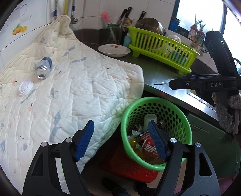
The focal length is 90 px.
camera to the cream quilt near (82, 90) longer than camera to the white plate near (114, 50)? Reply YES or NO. NO
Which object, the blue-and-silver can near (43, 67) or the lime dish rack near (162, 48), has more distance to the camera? the lime dish rack
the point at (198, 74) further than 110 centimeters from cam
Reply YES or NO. NO
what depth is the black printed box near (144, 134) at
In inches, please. about 13.0 inches
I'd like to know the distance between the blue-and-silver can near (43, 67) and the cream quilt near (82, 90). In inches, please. about 7.8 inches
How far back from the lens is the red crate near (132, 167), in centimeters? about 36.6 centimeters
